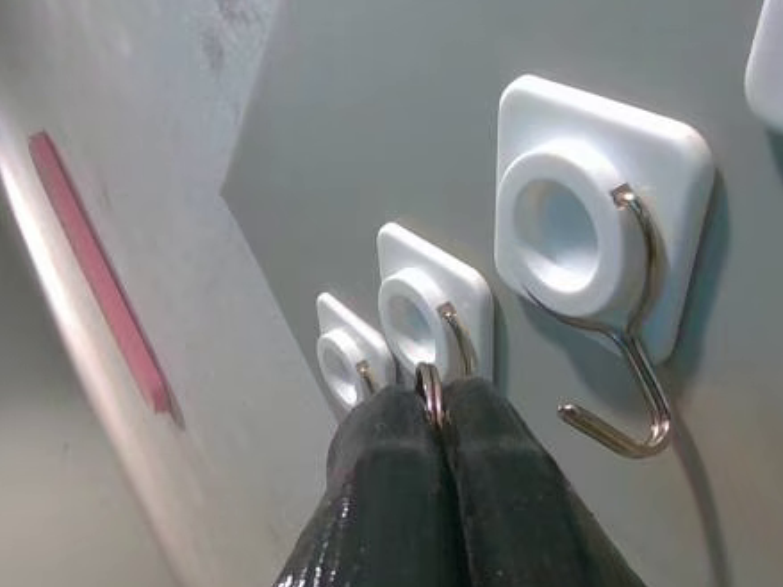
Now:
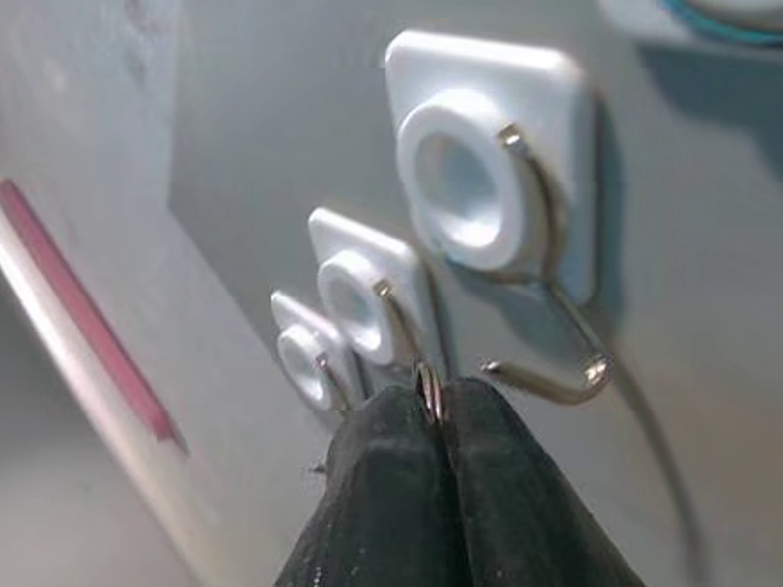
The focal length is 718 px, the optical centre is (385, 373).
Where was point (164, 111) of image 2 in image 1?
[238, 99]
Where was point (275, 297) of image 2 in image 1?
[322, 298]
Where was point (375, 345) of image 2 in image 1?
[426, 364]
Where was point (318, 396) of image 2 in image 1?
[350, 401]
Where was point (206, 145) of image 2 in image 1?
[277, 140]
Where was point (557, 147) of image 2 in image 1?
[669, 213]
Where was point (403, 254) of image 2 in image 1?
[475, 282]
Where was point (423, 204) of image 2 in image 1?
[513, 241]
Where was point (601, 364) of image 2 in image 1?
[666, 424]
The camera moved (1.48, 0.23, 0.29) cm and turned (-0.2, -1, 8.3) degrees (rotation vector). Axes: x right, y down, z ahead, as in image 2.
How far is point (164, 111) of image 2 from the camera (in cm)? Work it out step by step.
In image 1: (238, 99)
Lens distortion: small
Corrected for the turn = (238, 99) rotated by (0.2, 1, -8.3) degrees = (213, 120)
Disparity in x = 213 − 164 = 49 px
Pixels from centre = 213 − 385 = -172 px
Depth = (focal length × move right − pixels from centre × move ahead) / disparity = (718 × 1.48 − (-172) × 0.29) / 49 = (1062.64 − (-49.88)) / 49 = 1112.52 / 49 = 22.7 cm
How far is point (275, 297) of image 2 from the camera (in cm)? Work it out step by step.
In image 1: (322, 298)
Lens distortion: small
Corrected for the turn = (322, 298) rotated by (0.2, 1, -8.3) degrees = (324, 305)
Disparity in x = 324 − 275 = 49 px
Pixels from centre = 324 − 385 = -61 px
Depth = (focal length × move right − pixels from centre × move ahead) / disparity = (718 × 1.48 − (-61) × 0.29) / 49 = (1062.64 − (-17.69)) / 49 = 1080.33 / 49 = 22.0 cm
